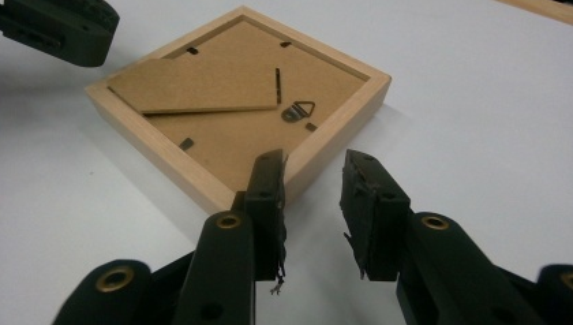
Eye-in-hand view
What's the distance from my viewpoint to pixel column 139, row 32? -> ~0.243 metres
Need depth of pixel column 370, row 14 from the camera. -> ~0.267 metres
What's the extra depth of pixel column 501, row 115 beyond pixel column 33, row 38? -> ~0.052 metres
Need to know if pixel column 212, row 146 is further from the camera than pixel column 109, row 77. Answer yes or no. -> no
